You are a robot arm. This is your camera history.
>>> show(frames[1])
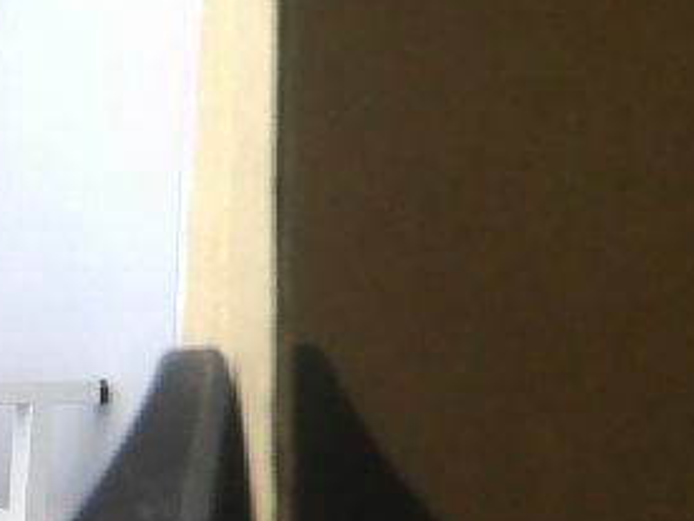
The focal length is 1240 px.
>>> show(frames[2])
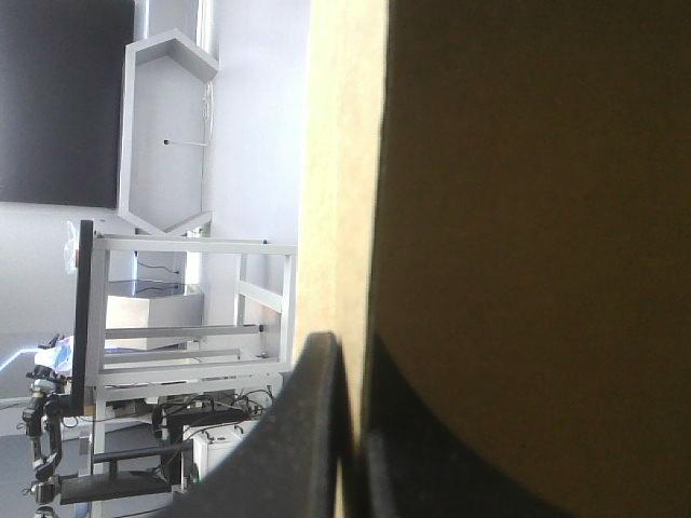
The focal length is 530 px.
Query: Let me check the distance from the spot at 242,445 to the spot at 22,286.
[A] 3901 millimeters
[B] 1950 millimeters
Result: A
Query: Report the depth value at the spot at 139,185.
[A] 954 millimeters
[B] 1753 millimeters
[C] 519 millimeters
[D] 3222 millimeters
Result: D
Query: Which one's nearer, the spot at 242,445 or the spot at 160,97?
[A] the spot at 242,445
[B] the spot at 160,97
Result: A
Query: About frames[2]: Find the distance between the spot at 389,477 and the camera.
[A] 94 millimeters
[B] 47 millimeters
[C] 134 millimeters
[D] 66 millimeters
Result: D
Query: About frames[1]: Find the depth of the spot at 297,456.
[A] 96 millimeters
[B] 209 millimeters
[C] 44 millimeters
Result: A
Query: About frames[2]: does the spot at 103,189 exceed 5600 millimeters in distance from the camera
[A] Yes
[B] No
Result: B
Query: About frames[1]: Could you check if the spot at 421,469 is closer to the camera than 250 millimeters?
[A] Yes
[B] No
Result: A
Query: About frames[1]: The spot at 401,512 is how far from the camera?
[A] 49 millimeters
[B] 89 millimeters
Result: B
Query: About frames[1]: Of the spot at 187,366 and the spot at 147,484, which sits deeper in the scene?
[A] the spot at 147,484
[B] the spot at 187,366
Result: B
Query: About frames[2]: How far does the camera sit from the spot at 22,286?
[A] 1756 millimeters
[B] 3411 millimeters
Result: B
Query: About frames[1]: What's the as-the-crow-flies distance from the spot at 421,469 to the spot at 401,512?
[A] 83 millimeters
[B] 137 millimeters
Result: A
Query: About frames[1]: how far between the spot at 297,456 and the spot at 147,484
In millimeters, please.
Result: 12 millimeters
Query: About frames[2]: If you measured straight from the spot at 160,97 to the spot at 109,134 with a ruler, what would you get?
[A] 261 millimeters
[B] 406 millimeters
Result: B
